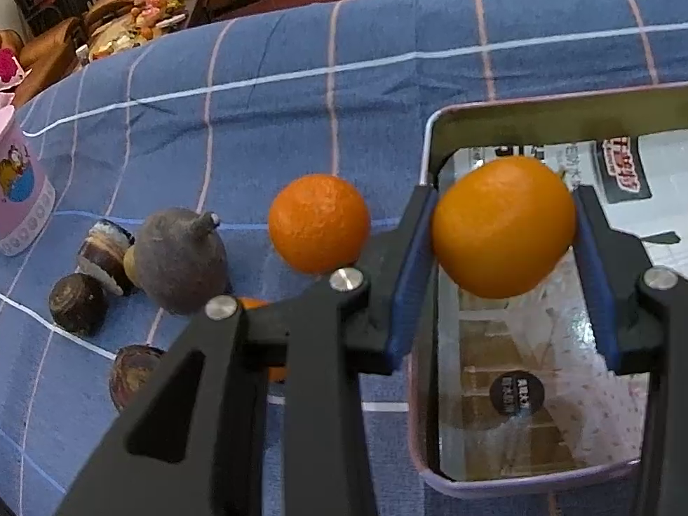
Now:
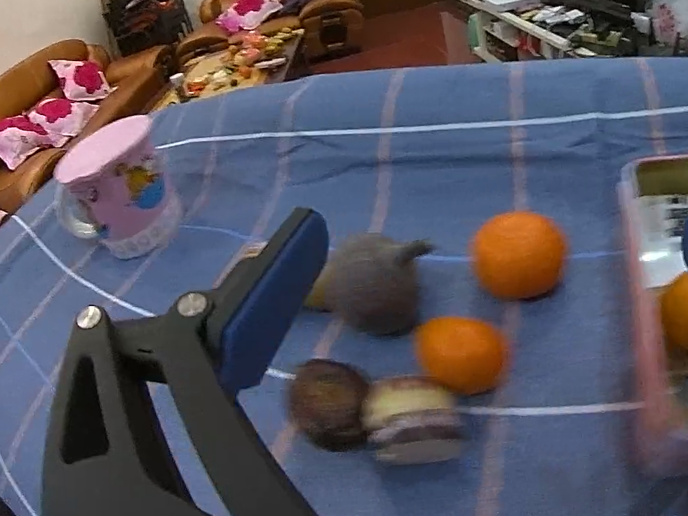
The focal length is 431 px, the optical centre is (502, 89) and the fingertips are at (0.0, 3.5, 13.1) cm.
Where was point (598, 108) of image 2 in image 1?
[419, 46]
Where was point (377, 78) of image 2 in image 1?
[208, 32]
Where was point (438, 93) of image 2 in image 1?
[260, 42]
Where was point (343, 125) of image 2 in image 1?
[174, 88]
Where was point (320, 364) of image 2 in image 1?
[139, 350]
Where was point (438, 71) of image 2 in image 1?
[263, 18]
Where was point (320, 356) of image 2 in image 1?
[146, 340]
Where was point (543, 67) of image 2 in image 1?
[363, 4]
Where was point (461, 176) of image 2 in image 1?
[279, 133]
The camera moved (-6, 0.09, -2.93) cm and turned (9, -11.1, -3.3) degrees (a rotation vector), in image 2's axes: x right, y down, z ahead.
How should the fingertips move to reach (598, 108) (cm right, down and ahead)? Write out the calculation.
In image 1: (419, 46)
Lens distortion: small
Without the rotation = (419, 46) rotated by (-9, 11.1, 3.3) degrees = (504, 112)
Disparity in x = 504 − 598 = -94 px
Pixels from centre = 504 − 502 = 2 px
Depth = (focal length × move right − pixels from centre × move ahead) ÷ disparity = (431 × (-6) − 2 × (-2.93)) ÷ (-94) = (-2586 − (-5.86)) ÷ (-94) = -2580.14 ÷ (-94) = 27.4 cm
Right of the camera = (x − centre x) × depth ÷ focal length = (598 − 502) × 27.4 ÷ 431 = 6.1 cm
Down from the camera = (y − centre y) × depth ÷ focal length = (108 − 89) × 27.4 ÷ 431 = 1.2 cm
Offset = (right, down, depth) − fingertips = (6.1, 1.2, 27.4) − (0.0, 3.5, 13.1) = (6.1, -2.3, 14.3) cm
Would the fingertips close on that exact spot? no
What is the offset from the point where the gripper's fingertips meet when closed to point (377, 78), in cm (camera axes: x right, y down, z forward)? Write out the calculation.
In image 1: (208, 32)
Lens distortion: too large to triangulate
Depth by eye ≈ 31.9 cm
Right of the camera ≈ -9.6 cm
Down from the camera ≈ -0.9 cm
Offset = (right, down, depth) − fingertips = (-9.6, -0.9, 31.9) − (0.0, 3.5, 13.1) = (-9.6, -4.4, 18.8) cm
Would the fingertips close on that exact spot? no
